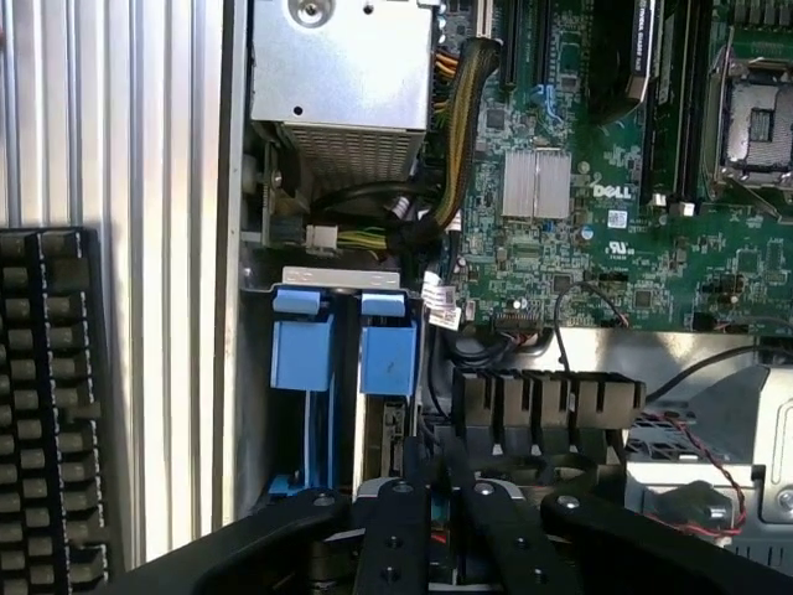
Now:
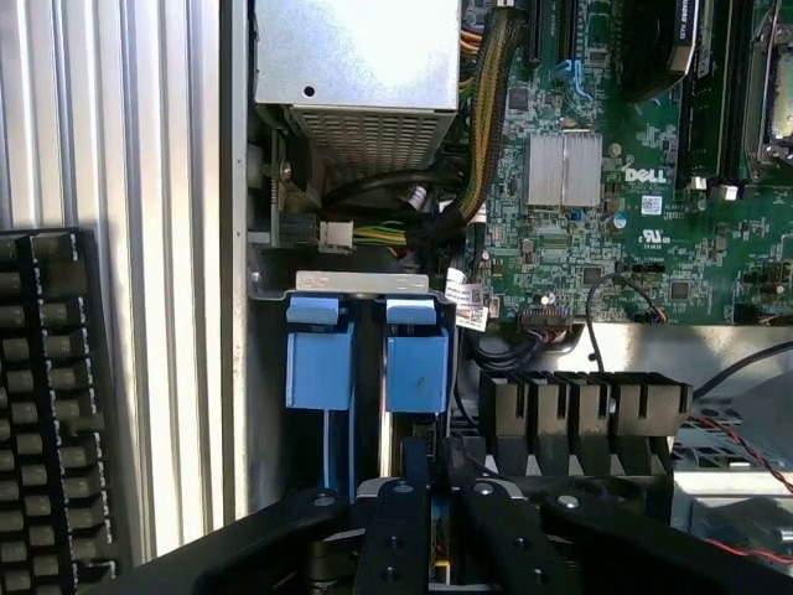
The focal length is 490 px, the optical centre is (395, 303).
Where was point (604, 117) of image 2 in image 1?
[574, 137]
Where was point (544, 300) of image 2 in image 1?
[516, 304]
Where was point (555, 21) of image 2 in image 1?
[530, 49]
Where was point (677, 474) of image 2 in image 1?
[630, 464]
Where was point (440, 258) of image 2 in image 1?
[420, 263]
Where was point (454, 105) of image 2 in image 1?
[423, 126]
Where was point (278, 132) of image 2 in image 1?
[271, 144]
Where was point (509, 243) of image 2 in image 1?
[485, 251]
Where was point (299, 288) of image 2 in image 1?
[285, 281]
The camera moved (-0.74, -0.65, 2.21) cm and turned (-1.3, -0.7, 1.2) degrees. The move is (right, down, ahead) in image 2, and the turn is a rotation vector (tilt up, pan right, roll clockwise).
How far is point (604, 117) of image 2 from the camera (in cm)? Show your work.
In image 1: (574, 137)
Lens distortion: small
With the camera's turn undone = (574, 137) rotated by (1.3, 0.7, -1.2) degrees = (579, 120)
Shift in x = 579 − 604 = -25 px
Pixels from centre = 579 − 395 = 184 px
Depth = (focal length × move right − pixels from centre × move ahead) ÷ shift = (490 × (-0.74) − 184 × 2.21) ÷ (-25) = (-362.6 − 406.64) ÷ (-25) = -769.24 ÷ (-25) = 30.8 cm
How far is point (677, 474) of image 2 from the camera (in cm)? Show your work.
In image 1: (630, 464)
Lens distortion: small
With the camera's turn undone = (630, 464) rotated by (1.3, 0.7, -1.2) degrees = (639, 448)
Shift in x = 639 − 677 = -38 px
Pixels from centre = 639 − 395 = 244 px
Depth = (focal length × move right − pixels from centre × move ahead) ÷ shift = (490 × (-0.74) − 244 × 2.21) ÷ (-38) = (-362.6 − 539.24) ÷ (-38) = -901.84 ÷ (-38) = 23.7 cm
